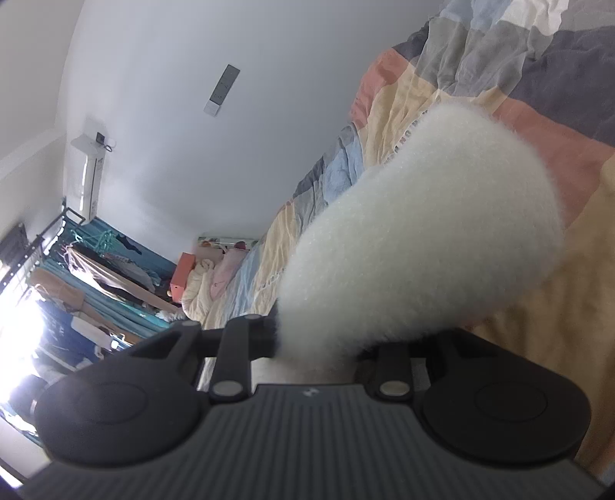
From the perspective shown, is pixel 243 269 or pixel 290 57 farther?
pixel 290 57

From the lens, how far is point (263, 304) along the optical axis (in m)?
0.69

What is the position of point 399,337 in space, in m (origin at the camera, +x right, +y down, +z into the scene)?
(0.025, 0.029, 0.075)

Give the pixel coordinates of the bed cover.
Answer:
(538, 77)

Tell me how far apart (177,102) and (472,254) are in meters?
1.94

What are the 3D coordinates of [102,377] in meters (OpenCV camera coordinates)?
(-0.051, 0.035, 0.049)

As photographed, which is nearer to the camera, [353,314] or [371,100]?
[353,314]

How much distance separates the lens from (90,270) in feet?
5.02

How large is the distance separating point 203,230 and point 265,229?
0.53 meters

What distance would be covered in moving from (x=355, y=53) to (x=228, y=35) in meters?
0.74

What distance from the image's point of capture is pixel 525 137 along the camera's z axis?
0.664 ft

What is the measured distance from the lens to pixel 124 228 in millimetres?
2219

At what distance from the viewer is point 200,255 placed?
2.27 meters

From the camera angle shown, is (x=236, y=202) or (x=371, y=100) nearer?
(x=371, y=100)

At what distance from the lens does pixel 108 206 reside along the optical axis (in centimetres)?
206.8

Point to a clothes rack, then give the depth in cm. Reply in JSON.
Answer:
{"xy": [100, 269], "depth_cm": 154.1}

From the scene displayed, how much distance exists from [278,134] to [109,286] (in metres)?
1.60

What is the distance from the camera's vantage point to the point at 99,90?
1.42m

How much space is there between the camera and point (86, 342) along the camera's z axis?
3.865ft
